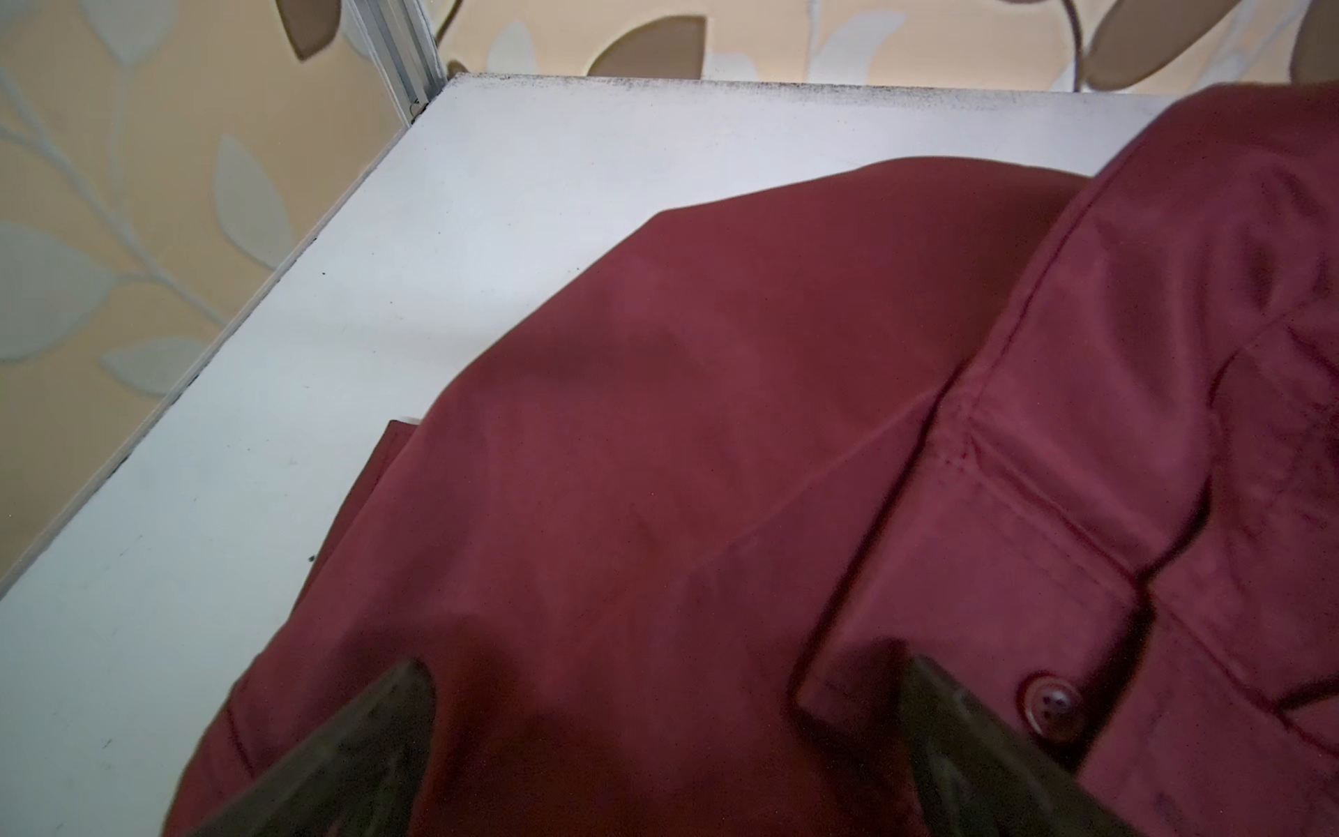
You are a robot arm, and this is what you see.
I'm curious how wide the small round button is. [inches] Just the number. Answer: 0.5
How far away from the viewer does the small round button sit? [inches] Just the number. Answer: 3.5
